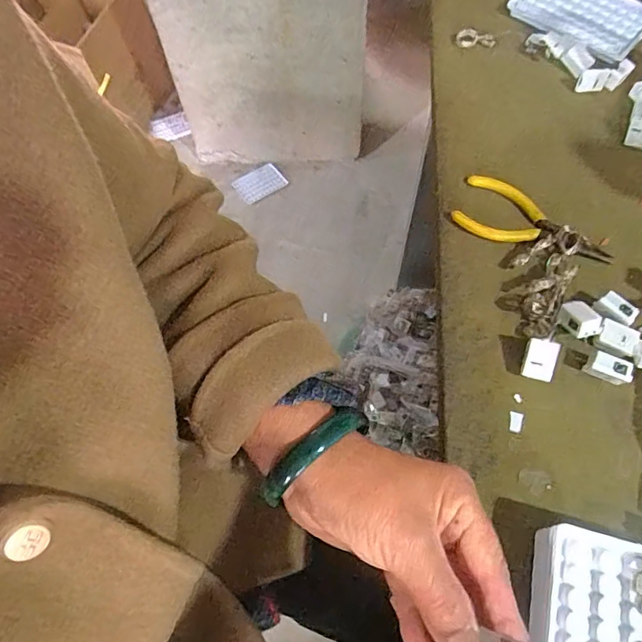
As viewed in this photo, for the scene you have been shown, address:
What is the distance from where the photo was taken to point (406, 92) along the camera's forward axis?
1.31 meters

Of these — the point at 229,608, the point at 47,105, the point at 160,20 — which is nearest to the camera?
the point at 47,105

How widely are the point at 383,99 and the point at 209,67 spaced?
0.49 meters

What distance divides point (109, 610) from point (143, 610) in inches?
0.52

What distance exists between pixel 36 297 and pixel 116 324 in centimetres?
2.9

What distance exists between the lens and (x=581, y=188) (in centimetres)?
39.3

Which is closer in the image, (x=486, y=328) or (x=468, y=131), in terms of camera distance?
(x=486, y=328)

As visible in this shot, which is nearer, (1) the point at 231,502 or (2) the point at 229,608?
(2) the point at 229,608

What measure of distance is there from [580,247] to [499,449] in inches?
6.80

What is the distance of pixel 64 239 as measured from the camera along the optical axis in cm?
17.5

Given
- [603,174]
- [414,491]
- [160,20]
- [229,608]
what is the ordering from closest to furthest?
[414,491], [229,608], [603,174], [160,20]

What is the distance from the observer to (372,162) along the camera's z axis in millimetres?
1277

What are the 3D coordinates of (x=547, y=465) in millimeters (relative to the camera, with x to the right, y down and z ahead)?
(147, 94, 302)

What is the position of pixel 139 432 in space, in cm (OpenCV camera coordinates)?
(-7.4, 4.6, 19.7)

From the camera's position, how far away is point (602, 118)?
1.399 feet

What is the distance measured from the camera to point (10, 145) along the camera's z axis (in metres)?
0.16

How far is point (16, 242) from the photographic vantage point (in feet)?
0.56

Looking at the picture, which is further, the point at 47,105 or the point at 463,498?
the point at 463,498

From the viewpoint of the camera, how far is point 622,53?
452 millimetres

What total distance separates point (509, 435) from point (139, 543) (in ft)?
0.76

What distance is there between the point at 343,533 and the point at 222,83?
1.10 meters

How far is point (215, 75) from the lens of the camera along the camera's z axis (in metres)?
1.08

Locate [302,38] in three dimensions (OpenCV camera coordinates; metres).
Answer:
(-0.034, -0.556, 0.980)
